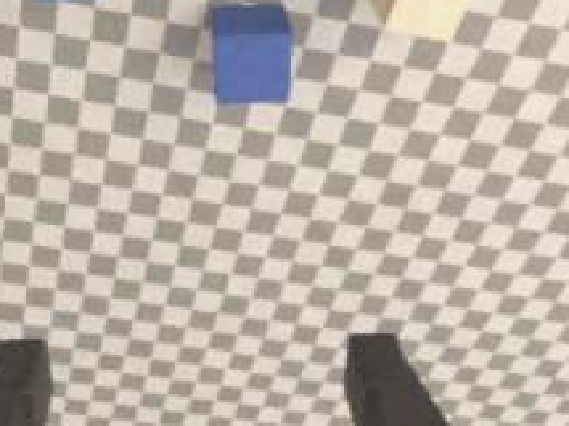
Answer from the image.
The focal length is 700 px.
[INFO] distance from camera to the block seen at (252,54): 0.381 meters
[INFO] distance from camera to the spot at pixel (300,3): 0.411 meters
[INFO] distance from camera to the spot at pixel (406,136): 0.480 meters
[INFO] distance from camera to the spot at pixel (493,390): 0.662 meters
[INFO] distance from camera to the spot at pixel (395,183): 0.505 meters
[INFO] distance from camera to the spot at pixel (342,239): 0.532 meters
